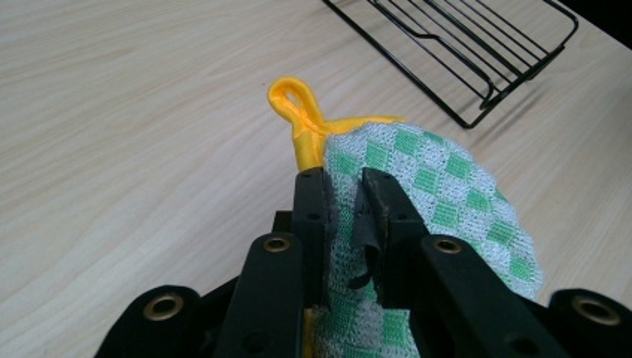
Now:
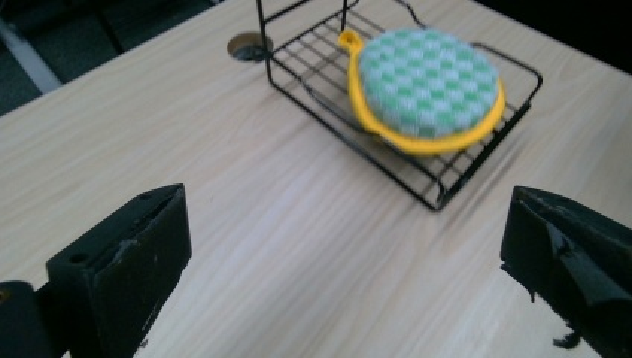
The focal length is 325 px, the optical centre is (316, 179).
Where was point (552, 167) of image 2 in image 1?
[567, 113]
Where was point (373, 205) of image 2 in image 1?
[413, 114]
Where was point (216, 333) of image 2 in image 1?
[268, 193]
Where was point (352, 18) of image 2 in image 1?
out of view
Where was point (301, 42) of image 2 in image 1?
out of view
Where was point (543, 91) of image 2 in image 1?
[565, 52]
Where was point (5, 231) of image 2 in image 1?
[57, 77]
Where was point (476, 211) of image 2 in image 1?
[502, 135]
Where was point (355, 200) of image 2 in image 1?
[397, 108]
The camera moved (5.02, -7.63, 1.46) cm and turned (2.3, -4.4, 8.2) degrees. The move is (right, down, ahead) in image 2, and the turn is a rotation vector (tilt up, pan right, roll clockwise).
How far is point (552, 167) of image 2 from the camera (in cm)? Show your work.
Same point in image 1: (567, 113)
Lens distortion: small
Without the rotation = (567, 113) rotated by (-2.3, 4.4, -8.2) degrees = (594, 84)
Shift in y = 84 - 167 = -83 px
Pixels from centre = 84 - 179 = -95 px
Depth = (focal length * move down - pixels from centre * move ahead) / shift = (325 * (-7.63) - (-95) * 1.46) / (-83) = (-2479.75 - (-138.7)) / (-83) = -2341.05 / (-83) = 28.2 cm
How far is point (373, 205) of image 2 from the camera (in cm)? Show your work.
Same point in image 1: (413, 114)
Lens distortion: small
Without the rotation = (413, 114) rotated by (-2.3, 4.4, -8.2) degrees = (430, 111)
Shift in y = 111 - 205 = -94 px
Pixels from centre = 111 - 179 = -68 px
Depth = (focal length * move down - pixels from centre * move ahead) / shift = (325 * (-7.63) - (-68) * 1.46) / (-94) = (-2479.75 - (-99.28)) / (-94) = -2380.47 / (-94) = 25.3 cm
